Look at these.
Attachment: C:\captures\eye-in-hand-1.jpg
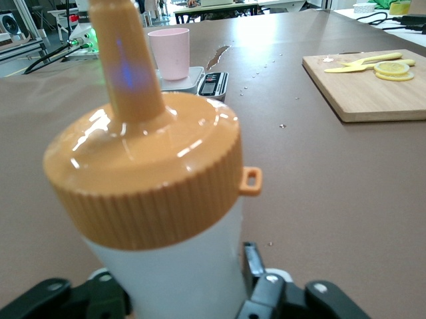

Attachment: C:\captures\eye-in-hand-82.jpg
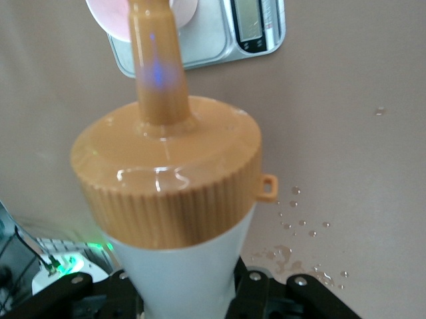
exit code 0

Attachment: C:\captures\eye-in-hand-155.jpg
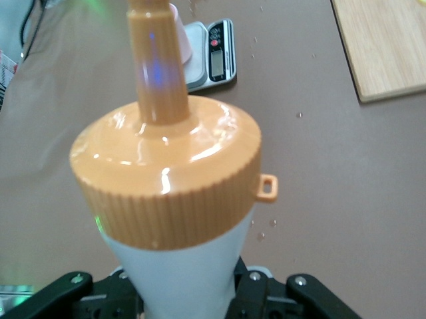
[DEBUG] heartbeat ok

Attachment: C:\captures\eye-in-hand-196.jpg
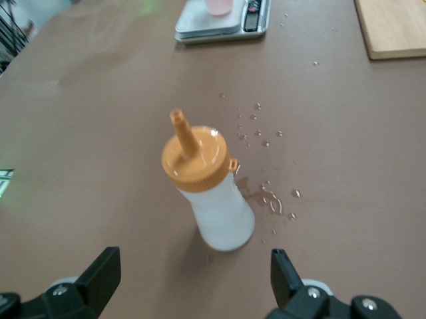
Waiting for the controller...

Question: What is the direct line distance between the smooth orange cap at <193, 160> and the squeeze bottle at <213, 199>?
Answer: 0.04 m

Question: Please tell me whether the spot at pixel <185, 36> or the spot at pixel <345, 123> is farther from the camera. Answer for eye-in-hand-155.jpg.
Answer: The spot at pixel <185, 36>

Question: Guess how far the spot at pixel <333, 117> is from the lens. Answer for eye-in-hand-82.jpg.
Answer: 0.31 m

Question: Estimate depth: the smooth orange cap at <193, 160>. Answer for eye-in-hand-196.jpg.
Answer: 0.19 m

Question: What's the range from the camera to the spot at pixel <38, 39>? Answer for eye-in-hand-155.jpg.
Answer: 0.80 m

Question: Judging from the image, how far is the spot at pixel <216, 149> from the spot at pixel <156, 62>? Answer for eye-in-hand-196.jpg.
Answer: 0.45 m

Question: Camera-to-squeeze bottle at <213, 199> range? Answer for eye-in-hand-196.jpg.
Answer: 0.22 m

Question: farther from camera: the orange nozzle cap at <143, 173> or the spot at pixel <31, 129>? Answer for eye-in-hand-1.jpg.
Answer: The spot at pixel <31, 129>

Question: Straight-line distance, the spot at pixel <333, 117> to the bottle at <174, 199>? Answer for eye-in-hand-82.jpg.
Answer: 0.27 m

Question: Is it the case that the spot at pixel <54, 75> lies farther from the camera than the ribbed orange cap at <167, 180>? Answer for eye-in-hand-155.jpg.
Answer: Yes

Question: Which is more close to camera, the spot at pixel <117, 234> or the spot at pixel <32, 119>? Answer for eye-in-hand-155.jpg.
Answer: The spot at pixel <117, 234>

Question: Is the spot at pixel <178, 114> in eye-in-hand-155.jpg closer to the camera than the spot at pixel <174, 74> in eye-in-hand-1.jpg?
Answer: Yes

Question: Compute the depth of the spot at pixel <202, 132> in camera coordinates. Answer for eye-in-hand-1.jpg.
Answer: 0.07 m

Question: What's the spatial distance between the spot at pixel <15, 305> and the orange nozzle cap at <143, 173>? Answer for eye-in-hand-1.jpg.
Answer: 0.08 m

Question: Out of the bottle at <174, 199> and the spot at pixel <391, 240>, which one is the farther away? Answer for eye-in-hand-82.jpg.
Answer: The spot at pixel <391, 240>

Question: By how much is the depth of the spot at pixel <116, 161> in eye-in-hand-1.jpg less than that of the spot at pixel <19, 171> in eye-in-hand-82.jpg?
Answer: 0.48 m

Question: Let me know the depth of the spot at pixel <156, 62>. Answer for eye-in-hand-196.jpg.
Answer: 0.57 m

